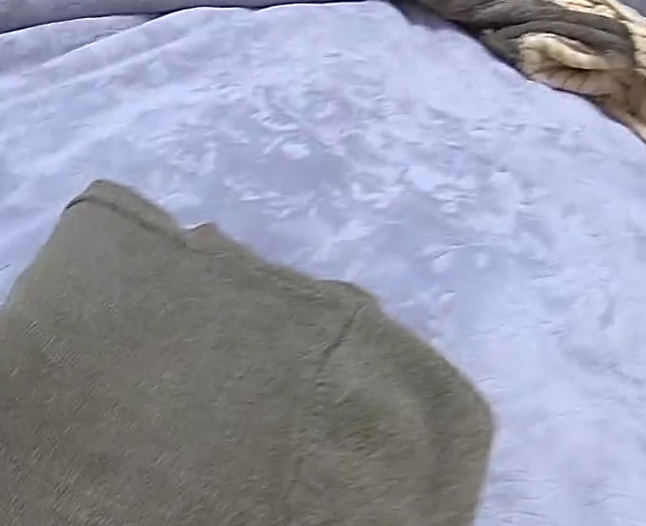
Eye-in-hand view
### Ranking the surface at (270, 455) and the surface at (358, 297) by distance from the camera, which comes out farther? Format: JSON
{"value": "surface at (358, 297)"}

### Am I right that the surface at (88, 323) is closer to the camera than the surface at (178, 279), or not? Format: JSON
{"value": true}

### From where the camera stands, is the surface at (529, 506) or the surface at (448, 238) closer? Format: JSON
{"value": "surface at (529, 506)"}

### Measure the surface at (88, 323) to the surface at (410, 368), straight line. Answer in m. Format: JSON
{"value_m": 0.138}

